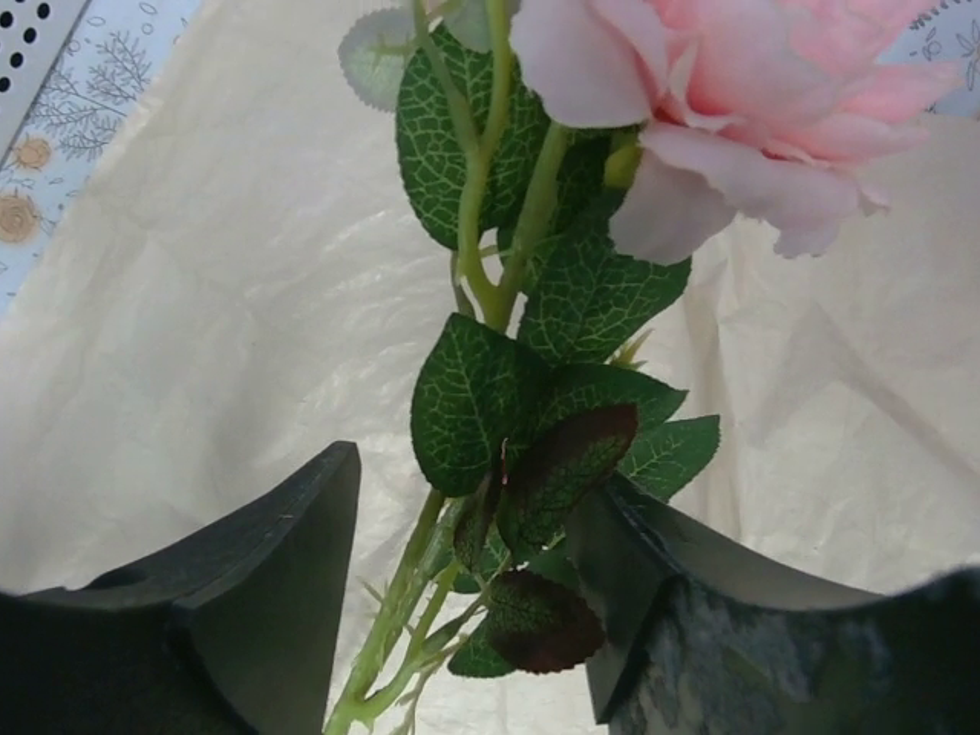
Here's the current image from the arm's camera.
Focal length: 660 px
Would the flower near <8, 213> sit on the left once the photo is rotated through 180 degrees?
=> no
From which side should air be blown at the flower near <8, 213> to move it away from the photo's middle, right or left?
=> right
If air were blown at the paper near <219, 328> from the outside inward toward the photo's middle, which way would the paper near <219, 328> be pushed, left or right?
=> right
